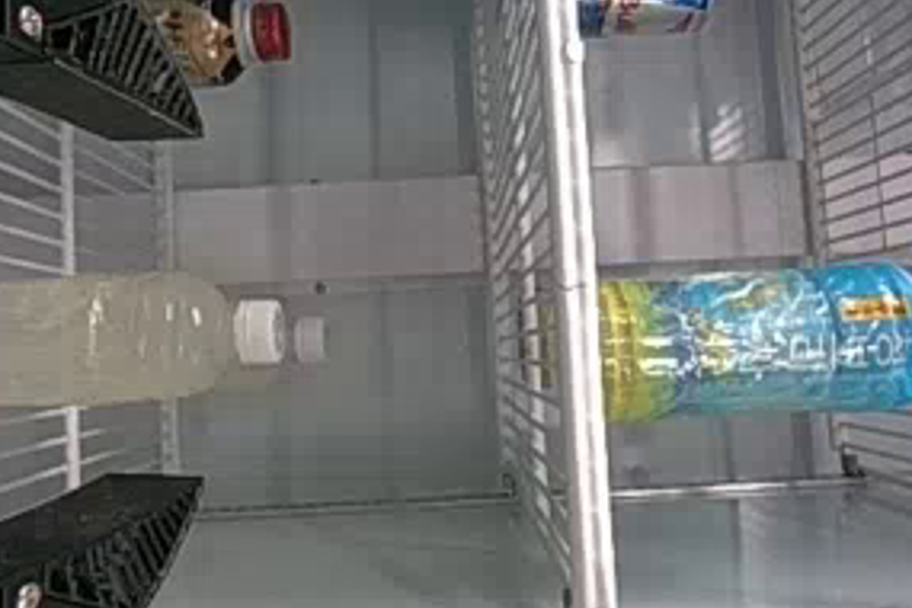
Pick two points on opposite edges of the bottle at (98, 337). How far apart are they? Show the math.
Real size ≈ 5.8 cm
Opposite edges: (96, 275), (102, 403)
Size in the image = sqrt((102 - 96)^2 + (403 - 275)^2) = 128 px
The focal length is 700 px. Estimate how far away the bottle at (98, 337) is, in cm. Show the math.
Distance = focal length * real size / size in the image = 700 * 5.8 / 128 = 31.7 cm
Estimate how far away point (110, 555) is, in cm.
13.5
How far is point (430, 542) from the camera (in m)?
0.458
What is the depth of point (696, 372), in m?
0.291
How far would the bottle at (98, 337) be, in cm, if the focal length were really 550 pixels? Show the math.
Distance = focal length * real size / size in the image = 550 * 5.8 / 128 = 24.9 cm
